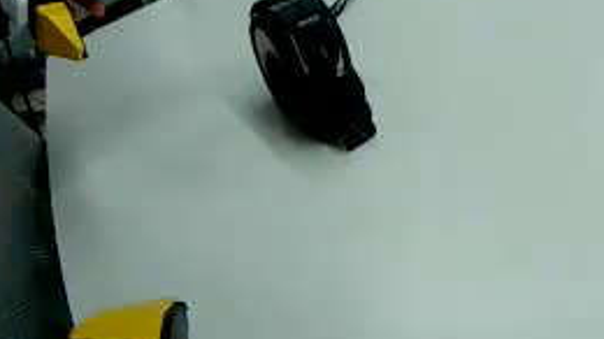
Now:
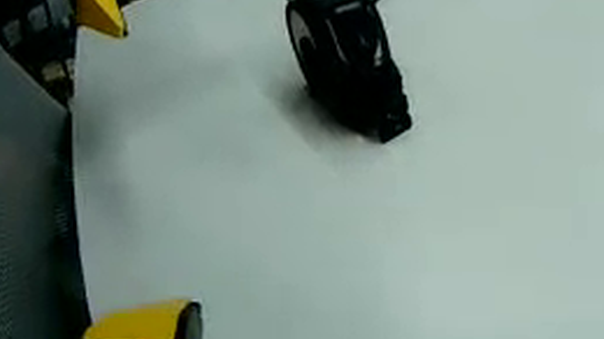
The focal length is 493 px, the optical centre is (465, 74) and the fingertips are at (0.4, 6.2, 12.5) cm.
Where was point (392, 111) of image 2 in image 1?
[356, 120]
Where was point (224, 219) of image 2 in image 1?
[199, 231]
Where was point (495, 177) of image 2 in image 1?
[463, 179]
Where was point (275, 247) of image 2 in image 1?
[251, 255]
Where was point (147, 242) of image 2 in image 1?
[127, 260]
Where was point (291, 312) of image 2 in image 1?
[271, 316]
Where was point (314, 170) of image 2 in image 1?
[285, 181]
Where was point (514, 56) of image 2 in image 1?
[475, 62]
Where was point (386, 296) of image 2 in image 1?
[363, 297]
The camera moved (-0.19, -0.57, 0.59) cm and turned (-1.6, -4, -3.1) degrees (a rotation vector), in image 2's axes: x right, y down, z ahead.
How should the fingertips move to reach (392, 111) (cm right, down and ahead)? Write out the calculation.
Same point in image 1: (356, 120)
Lens distortion: small
Corrected for the turn = (356, 120) rotated by (1.6, 4, 3.1) degrees = (390, 101)
Parallax in y = 101 − 111 = -10 px
Pixels from centre = 101 − 74 = 27 px
Depth = (focal length × move down − pixels from centre × move ahead) / parallax = (493 × (-0.57) − 27 × 0.59) / (-10) = (-281.01 − 15.93) / (-10) = -296.94 / (-10) = 29.7 cm
Right of the camera = (x − centre x) × depth / focal length = (392 − 465) × 29.7 / 493 = -4.4 cm
Down from the camera = (y − centre y) × depth / focal length = (111 − 74) × 29.7 / 493 = 2.2 cm
Offset = (right, down, depth) − fingertips = (-4.4, 2.2, 29.7) − (0.4, 6.2, 12.5) = (-4.8, -4.0, 17.2) cm
Between the fingers? no
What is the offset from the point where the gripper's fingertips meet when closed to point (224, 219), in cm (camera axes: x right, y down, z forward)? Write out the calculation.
Same point in image 1: (199, 231)
Lens distortion: too large to triangulate
Depth by eye ≈ 24.0 cm
Right of the camera ≈ -13.3 cm
Down from the camera ≈ 8.0 cm
Offset = (right, down, depth) − fingertips = (-13.3, 8.0, 24.0) − (0.4, 6.2, 12.5) = (-13.7, 1.8, 11.5) cm
Between the fingers? no
